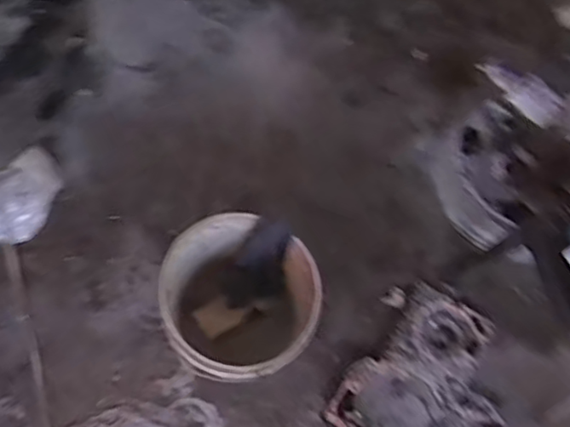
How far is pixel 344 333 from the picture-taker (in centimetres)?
151.5

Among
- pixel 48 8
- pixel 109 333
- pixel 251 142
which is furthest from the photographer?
pixel 251 142

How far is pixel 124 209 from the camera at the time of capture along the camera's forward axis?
5.416 feet

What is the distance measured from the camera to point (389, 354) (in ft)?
4.962

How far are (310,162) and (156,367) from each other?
645mm

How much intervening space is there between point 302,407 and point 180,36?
1153 millimetres

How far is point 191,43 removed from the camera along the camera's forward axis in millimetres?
1913

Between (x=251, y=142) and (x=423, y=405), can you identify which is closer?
(x=423, y=405)

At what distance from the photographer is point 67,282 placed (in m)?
1.508

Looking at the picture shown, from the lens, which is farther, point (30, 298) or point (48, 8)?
point (30, 298)

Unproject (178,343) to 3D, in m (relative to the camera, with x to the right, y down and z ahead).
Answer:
(-0.197, 0.240, 1.171)

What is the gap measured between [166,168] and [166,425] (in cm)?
65.3

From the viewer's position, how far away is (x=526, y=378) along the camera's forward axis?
156.6 centimetres

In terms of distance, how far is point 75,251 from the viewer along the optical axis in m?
1.537

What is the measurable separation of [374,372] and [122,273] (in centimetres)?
65.2

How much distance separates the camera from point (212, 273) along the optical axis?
1.404m

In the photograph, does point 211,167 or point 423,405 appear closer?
point 423,405

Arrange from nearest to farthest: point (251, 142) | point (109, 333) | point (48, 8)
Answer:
1. point (48, 8)
2. point (109, 333)
3. point (251, 142)

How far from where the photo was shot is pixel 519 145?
1.615m

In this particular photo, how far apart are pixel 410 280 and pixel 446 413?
1.081ft

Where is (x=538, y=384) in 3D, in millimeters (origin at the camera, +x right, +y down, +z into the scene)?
(624, 423, 1561)

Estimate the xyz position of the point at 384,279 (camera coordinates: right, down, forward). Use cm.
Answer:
(25.3, 16.7, 160.0)

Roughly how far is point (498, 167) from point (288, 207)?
53.3 centimetres
